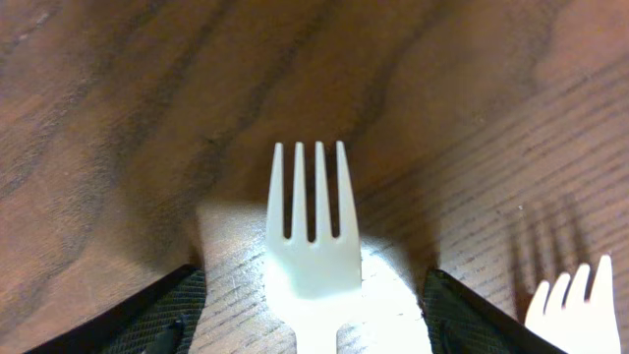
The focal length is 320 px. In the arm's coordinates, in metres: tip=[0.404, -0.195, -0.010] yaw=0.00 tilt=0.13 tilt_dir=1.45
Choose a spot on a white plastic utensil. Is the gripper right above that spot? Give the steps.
White plastic utensil: at (577, 327)
Spot straight below the gripper: (310, 292)
Error right in the picture ≈ 0.079 m
Error up in the picture ≈ -0.009 m
Picture right, in the arm's axes = (cos(yaw), sin(yaw)) = (cos(0.00), sin(0.00)) = (1.000, 0.000)
Picture up, in the arm's axes = (-sin(yaw), cos(yaw)) = (0.000, 1.000)
Move = error right × picture right + error up × picture up = 0.079 × (1.000, 0.000) + (-0.009) × (0.000, 1.000) = (0.079, -0.009) m
Target = tip + move = (0.404, -0.195) + (0.079, -0.009) = (0.483, -0.204) m
Length of the move = √(0.079² + (-0.009)²) = 0.080 m
Lined up (within 0.02 m)? 0.080 ≥ 0.02, so no
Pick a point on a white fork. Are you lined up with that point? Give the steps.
White fork: at (313, 268)
Spot straight below the gripper: (310, 292)
Error right in the picture ≈ 0.000 m
Error up in the picture ≈ 0.012 m
Picture right, in the arm's axes = (cos(yaw), sin(yaw)) = (cos(0.00), sin(0.00)) = (1.000, 0.000)
Picture up, in the arm's axes = (-sin(yaw), cos(yaw)) = (0.000, 1.000)
Move = error right × picture right + error up × picture up = 0.000 × (1.000, 0.000) + 0.012 × (0.000, 1.000) = (0.000, 0.012) m
Target = tip + move = (0.404, -0.195) + (0.000, 0.012) = (0.404, -0.183) m
Length of the move = √(0.000² + 0.012²) = 0.012 m
Lined up (within 0.02 m)? 0.012 < 0.02, so yes
